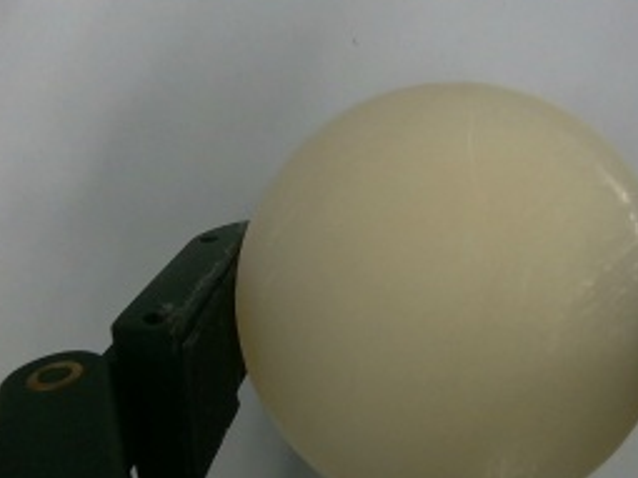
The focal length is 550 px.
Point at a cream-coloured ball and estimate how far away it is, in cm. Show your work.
Pixel: (456, 274)
Endpoints: (302, 148), (608, 454)
Apparent size = √((608 − 302)² + (454 − 148)²) = 433 px
Physical size ≈ 6.1 cm
Depth = focal length × physical size / apparent size = 550 × 6.1 / 433 = 7.7 cm
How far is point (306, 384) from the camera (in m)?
0.07
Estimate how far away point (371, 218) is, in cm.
7.2
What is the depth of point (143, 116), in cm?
13.1
